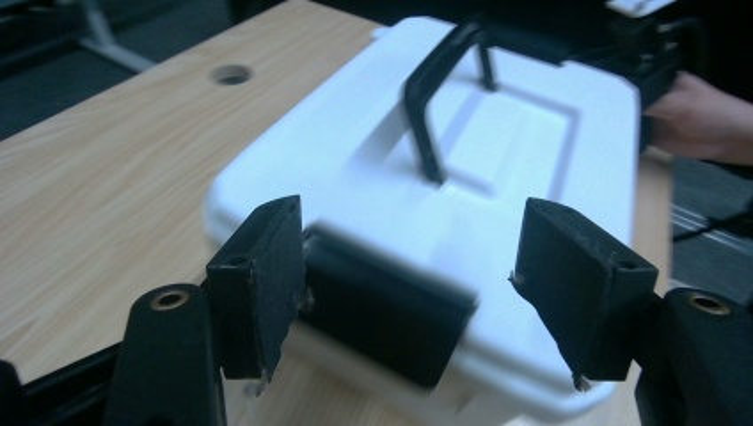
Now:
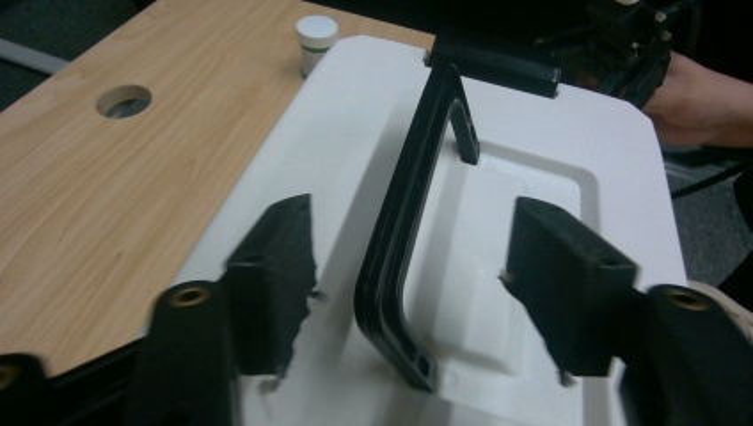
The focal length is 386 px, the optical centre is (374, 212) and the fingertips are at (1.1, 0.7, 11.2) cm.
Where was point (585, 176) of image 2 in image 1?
[568, 114]
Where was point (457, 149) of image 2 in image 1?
[481, 82]
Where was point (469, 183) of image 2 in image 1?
[481, 104]
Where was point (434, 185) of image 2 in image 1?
[456, 100]
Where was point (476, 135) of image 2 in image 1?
[498, 77]
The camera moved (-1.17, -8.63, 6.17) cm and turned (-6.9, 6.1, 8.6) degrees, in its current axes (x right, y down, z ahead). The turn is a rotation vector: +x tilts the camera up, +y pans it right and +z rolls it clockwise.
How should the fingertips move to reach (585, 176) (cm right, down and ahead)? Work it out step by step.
Match in image 1: (568, 114)
Lens distortion: small
Corrected for the turn = (568, 114) rotated by (6.9, -6.1, -8.6) degrees = (506, 43)
Disparity in y = 43 - 176 = -133 px
Pixels from centre = 43 - 212 = -169 px
Depth = (focal length · move down - pixels from centre · move ahead) / disparity = (386 · (-8.63) - (-169) · 6.17) / (-133) = (-3331.18 - (-1042.73)) / (-133) = -2288.45 / (-133) = 17.2 cm
Right of the camera = (x - centre x) · depth / focal length = (585 - 374) · 17.2 / 386 = 9.4 cm
Down from the camera = (y - centre y) · depth / focal length = (176 - 212) · 17.2 / 386 = -1.6 cm
Offset = (right, down, depth) - fingertips = (9.4, -1.6, 17.2) - (1.1, 0.7, 11.2) = (8.3, -2.3, 6.0) cm
Between the fingers? no
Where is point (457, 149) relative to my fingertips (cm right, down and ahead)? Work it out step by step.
Match in image 1: (481, 82)
Lens distortion: small
Corrected for the turn = (481, 82) rotated by (6.9, -6.1, -8.6) degrees = (418, 19)
Disparity in y = 19 - 149 = -130 px
Pixels from centre = 19 - 212 = -193 px
Depth = (focal length · move down - pixels from centre · move ahead) / disparity = (386 · (-8.63) - (-193) · 6.17) / (-130) = (-3331.18 - (-1190.81)) / (-130) = -2140.37 / (-130) = 16.5 cm
Right of the camera = (x - centre x) · depth / focal length = (457 - 374) · 16.5 / 386 = 3.5 cm
Down from the camera = (y - centre y) · depth / focal length = (149 - 212) · 16.5 / 386 = -2.7 cm
Offset = (right, down, depth) - fingertips = (3.5, -2.7, 16.5) - (1.1, 0.7, 11.2) = (2.4, -3.4, 5.3) cm
Between the fingers? no
